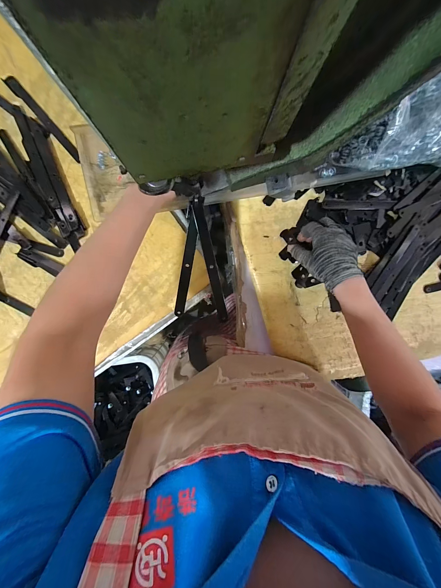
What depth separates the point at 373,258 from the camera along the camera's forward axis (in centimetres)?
47.5

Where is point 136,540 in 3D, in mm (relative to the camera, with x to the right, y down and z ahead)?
(-52, 151, 143)

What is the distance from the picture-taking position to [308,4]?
6.7 centimetres

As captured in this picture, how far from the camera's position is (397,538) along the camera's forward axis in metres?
0.137

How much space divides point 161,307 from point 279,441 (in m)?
0.403

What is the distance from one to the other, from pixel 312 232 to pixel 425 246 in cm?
26.7

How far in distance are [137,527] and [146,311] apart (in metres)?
0.410

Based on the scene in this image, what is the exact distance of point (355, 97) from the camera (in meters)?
0.135

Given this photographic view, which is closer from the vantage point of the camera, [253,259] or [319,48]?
[319,48]

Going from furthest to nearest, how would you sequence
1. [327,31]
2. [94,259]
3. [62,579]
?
[94,259], [62,579], [327,31]

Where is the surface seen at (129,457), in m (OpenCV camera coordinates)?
(-0.075, 0.134, 0.192)

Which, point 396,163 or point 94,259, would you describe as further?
point 396,163

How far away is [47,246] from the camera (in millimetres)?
513

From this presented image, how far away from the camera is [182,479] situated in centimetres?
16.4

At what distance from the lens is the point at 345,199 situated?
0.465 meters

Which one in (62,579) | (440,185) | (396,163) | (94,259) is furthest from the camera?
(440,185)

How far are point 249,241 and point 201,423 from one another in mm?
345

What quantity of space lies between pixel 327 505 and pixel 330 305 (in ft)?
1.222

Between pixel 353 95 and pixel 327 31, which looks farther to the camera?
pixel 353 95

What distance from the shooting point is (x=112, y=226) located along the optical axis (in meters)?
0.307

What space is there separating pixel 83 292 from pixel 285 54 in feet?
0.899

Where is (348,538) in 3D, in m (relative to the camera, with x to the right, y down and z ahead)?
(0.078, 0.149, 0.142)

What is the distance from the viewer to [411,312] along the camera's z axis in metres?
0.498
